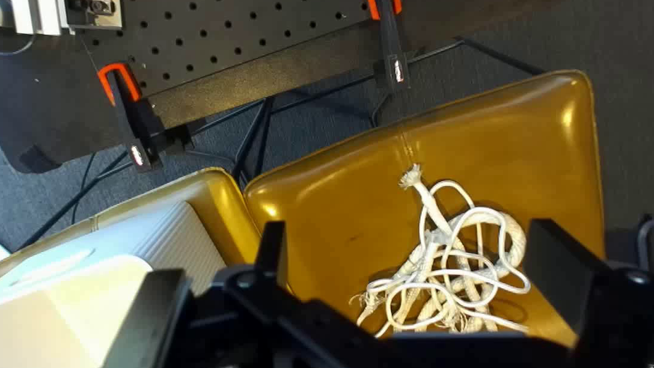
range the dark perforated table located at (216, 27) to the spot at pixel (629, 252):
1.48 m
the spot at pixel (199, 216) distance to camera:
0.59 m
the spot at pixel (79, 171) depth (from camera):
1.36 m
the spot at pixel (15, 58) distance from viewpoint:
0.46 m
